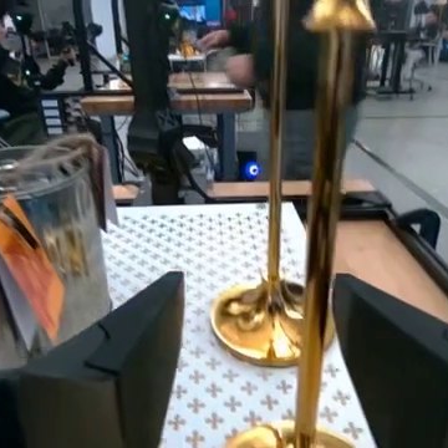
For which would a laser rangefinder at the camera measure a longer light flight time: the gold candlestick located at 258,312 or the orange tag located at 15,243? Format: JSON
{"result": "the gold candlestick"}

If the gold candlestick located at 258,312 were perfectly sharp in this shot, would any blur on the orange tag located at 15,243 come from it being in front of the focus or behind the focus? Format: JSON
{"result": "in front of the focus"}

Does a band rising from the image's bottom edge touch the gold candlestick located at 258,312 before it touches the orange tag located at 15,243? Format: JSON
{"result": "yes"}

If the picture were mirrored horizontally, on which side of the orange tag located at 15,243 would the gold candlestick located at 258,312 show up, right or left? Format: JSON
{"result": "left"}

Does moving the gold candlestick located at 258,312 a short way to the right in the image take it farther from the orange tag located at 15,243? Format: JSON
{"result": "yes"}

